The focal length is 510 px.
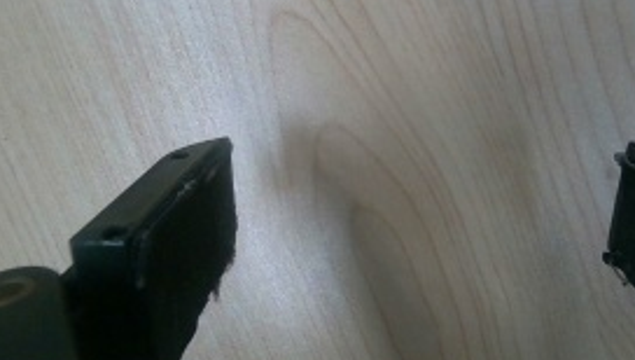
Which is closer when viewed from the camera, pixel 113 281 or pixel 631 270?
pixel 113 281

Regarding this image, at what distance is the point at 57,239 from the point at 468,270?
10.4 cm

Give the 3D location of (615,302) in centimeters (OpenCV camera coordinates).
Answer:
(7.4, 3.1, 12.1)

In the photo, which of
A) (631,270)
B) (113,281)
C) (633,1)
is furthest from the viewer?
(633,1)

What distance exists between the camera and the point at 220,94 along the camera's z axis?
0.13 meters

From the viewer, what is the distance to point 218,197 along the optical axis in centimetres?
9.2

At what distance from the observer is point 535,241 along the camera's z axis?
0.400 ft

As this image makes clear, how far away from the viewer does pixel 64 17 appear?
129mm

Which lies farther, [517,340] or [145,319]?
[517,340]

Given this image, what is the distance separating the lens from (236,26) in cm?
12.4

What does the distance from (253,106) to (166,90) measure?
0.072 ft

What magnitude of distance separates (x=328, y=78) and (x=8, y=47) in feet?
0.26

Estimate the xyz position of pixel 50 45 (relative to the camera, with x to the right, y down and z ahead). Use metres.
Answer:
(-0.066, -0.034, 0.131)

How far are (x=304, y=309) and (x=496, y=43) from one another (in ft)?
0.27

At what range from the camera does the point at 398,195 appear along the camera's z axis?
12.5cm

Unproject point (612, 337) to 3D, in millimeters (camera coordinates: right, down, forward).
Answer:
(74, 40, 123)

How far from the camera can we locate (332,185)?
0.416ft

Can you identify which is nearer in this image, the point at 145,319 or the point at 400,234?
the point at 145,319

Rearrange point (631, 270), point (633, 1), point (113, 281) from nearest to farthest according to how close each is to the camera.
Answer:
point (113, 281) < point (631, 270) < point (633, 1)

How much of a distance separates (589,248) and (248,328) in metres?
0.09

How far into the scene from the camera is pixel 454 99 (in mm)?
120

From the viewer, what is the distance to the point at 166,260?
0.07 metres
